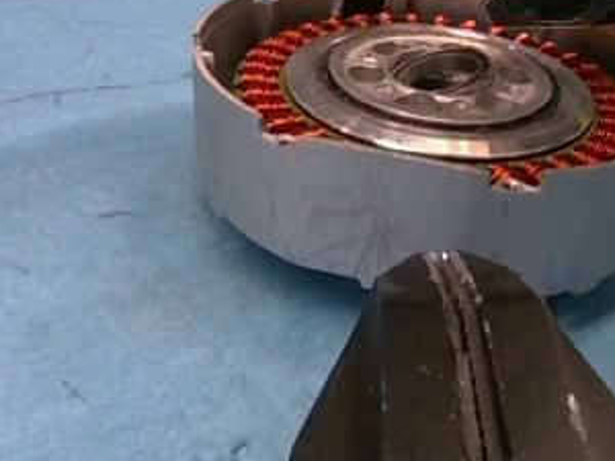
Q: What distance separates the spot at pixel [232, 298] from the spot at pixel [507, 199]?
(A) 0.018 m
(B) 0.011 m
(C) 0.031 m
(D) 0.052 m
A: (D)
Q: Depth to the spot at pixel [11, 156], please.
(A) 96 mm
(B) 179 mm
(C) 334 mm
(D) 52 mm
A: (B)
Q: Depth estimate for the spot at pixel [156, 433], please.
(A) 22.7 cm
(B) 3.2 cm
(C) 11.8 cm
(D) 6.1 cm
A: (C)
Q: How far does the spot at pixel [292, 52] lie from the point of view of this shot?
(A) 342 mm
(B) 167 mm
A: (B)
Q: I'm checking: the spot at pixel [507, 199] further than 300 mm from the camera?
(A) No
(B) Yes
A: (A)
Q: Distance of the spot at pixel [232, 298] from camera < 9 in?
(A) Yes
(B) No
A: (A)
